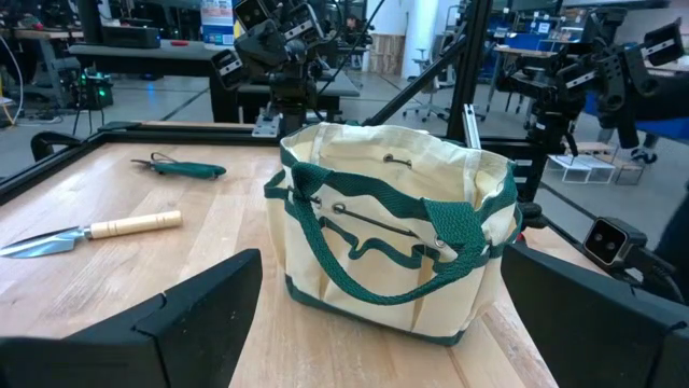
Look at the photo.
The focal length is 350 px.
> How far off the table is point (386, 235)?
roughly 11.3 centimeters
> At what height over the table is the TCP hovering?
roughly 16.8 centimeters
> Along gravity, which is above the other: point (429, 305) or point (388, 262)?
point (388, 262)
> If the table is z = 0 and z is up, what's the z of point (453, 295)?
roughly 7.6 centimeters
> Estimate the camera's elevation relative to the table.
roughly 23.3 centimeters
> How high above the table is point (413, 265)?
roughly 10.1 centimeters
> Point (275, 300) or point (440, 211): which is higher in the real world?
point (440, 211)
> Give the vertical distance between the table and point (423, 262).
roughly 10.5 centimeters
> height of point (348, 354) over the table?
roughly 0.0 centimeters
